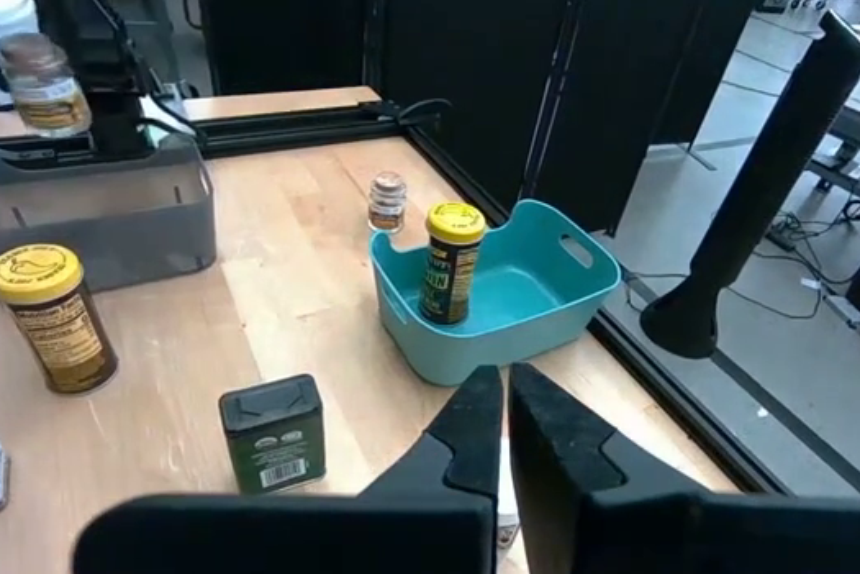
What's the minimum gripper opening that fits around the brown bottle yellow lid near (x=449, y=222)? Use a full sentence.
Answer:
The real width of the brown bottle yellow lid near (x=449, y=222) is roughly 49 millimeters.
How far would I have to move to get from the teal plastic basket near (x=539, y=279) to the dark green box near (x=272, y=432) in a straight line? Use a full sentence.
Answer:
The 3D distance between the teal plastic basket near (x=539, y=279) and the dark green box near (x=272, y=432) comes to 331 millimeters.
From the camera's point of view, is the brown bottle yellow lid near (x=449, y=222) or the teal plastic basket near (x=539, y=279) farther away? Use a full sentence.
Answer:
Between the teal plastic basket near (x=539, y=279) and the brown bottle yellow lid near (x=449, y=222), the object deeper in the scene is the teal plastic basket.
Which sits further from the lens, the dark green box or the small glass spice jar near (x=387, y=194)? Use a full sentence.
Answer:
Seen from the camera, of the small glass spice jar near (x=387, y=194) and the dark green box the further one is the small glass spice jar.
